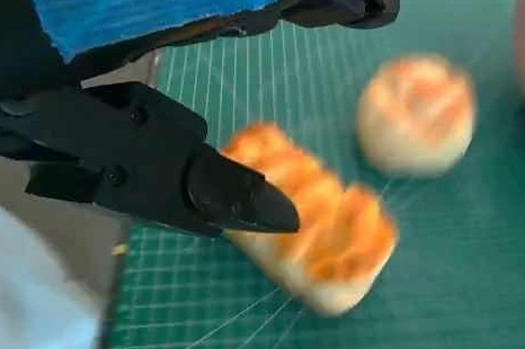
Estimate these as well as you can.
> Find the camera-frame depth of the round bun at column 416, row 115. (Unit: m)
0.265 m
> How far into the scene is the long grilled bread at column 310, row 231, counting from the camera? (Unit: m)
0.199 m
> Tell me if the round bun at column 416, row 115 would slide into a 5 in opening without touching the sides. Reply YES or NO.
YES
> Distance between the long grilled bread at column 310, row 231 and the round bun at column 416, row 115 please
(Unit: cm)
10.6 cm
